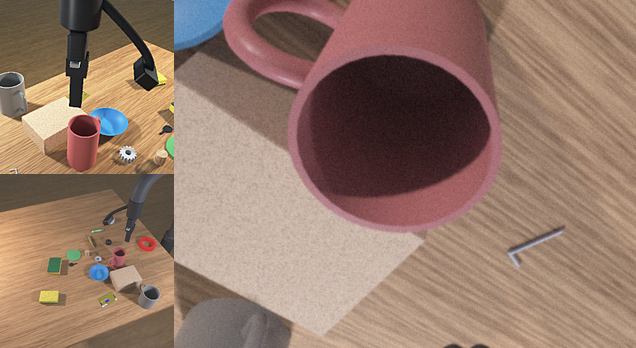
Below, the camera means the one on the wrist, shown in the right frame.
The mug at pixel (385, 107) is at a depth of 262 millimeters.
From the lens, the hex key at pixel (531, 244) is about 329 millimeters away.
For the box at pixel (242, 197) versus the spot at (552, 334), the deeper object is the spot at (552, 334).
The spot at (273, 30) sits 270 millimeters from the camera.
